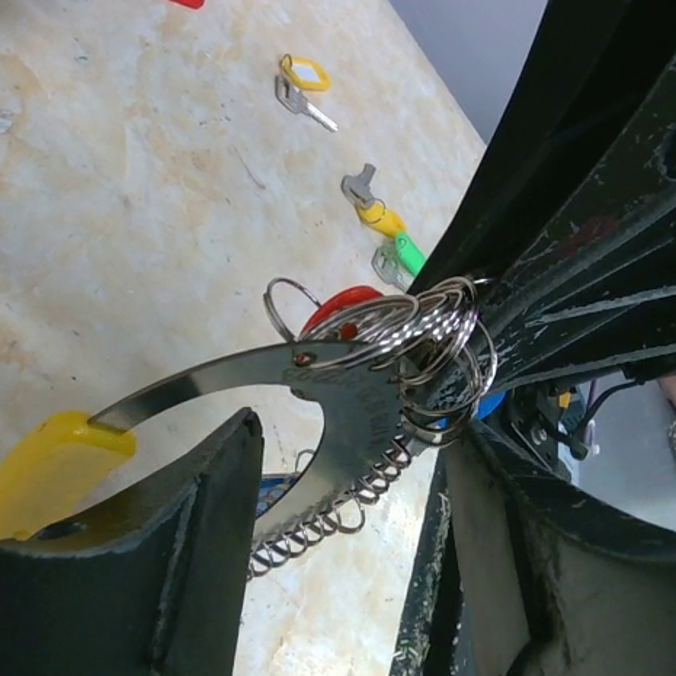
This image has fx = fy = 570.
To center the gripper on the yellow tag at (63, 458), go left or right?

Left.

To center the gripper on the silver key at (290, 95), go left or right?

Left.

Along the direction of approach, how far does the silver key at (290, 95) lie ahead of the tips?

Approximately 26.6 cm.

